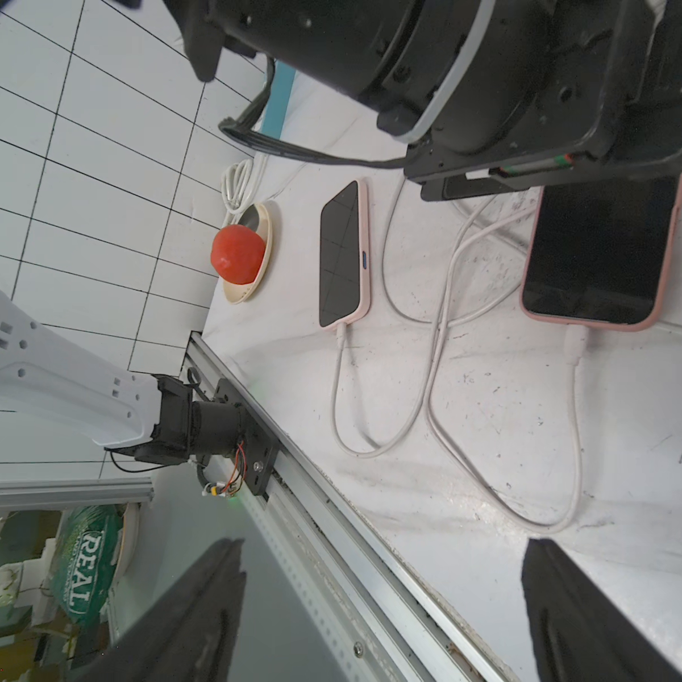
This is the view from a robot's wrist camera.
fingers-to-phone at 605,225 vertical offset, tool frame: 1.8 inches up
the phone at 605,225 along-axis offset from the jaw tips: 6.5 inches
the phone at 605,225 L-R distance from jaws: 5.0 inches to the right
